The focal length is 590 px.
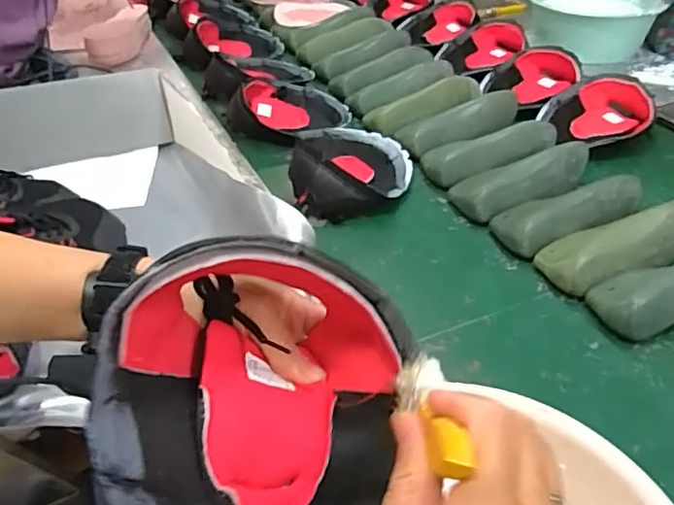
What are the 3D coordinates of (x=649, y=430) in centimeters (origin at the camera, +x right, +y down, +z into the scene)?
(33.9, 19.4, 63.8)

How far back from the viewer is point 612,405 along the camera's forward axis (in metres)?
0.669

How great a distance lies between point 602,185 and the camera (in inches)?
35.11

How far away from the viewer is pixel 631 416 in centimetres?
65.5

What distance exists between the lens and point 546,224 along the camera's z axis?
2.827ft

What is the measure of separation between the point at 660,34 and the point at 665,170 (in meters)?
0.591

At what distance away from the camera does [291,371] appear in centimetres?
36.6

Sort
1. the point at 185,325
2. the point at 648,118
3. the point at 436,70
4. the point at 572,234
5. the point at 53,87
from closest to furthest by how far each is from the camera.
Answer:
the point at 185,325, the point at 572,234, the point at 53,87, the point at 648,118, the point at 436,70

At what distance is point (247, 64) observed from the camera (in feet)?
4.574

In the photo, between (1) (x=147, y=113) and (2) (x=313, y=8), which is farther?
(2) (x=313, y=8)

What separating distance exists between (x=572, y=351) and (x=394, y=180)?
41.3 cm

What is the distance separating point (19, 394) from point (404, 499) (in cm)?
50.4

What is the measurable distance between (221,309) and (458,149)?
756 millimetres

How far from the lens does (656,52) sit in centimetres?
144.3

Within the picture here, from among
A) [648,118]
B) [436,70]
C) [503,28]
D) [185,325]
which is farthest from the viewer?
[503,28]

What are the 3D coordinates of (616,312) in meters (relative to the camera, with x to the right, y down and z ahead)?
(0.348, 0.074, 0.731)

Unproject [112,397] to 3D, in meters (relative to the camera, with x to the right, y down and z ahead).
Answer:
(-0.106, 0.068, 0.276)

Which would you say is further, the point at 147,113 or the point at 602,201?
the point at 147,113

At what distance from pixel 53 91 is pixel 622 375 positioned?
37.72 inches

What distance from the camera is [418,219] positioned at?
37.05 inches

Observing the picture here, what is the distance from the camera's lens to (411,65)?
4.153 ft

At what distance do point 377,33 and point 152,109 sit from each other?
63.2cm

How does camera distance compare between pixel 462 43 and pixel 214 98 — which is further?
pixel 462 43
